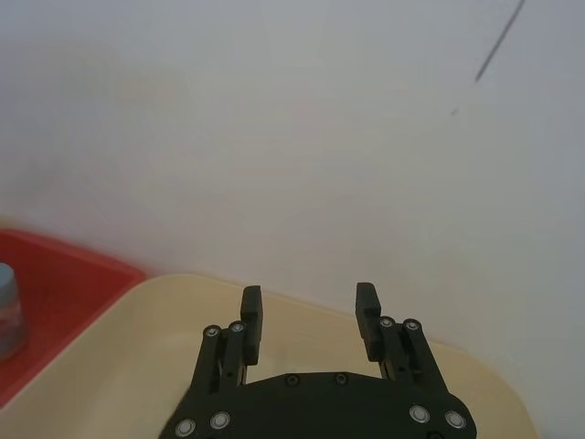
pixel <569, 251> z-depth: 0.283 m.
pixel <206, 82> camera range: 0.293 m.
3D dist pixel <157, 127> to pixel <473, 113>: 0.257 m.
pixel <409, 107> depth estimate: 0.266 m.
pixel <501, 30> distance from viewpoint: 0.233 m.
